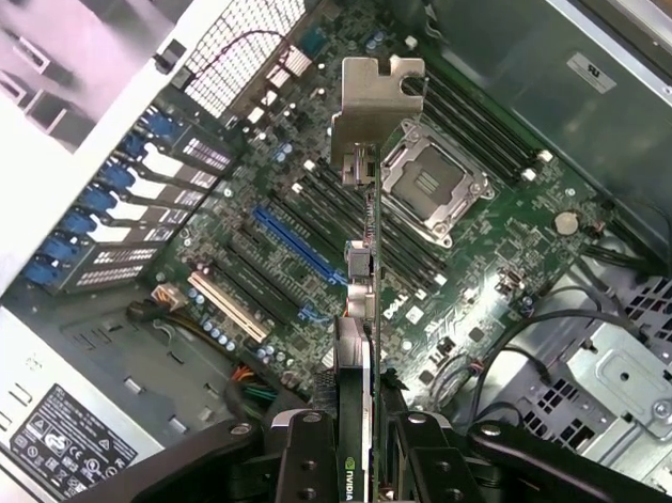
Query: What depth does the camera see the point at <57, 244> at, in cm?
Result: about 26.4 centimeters
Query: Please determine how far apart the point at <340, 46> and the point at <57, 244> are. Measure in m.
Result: about 0.274 meters
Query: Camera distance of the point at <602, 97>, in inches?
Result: about 10.4 inches
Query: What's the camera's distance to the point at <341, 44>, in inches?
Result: about 14.6 inches
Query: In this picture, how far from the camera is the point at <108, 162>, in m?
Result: about 0.258 meters
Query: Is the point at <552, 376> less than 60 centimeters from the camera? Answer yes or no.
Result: yes
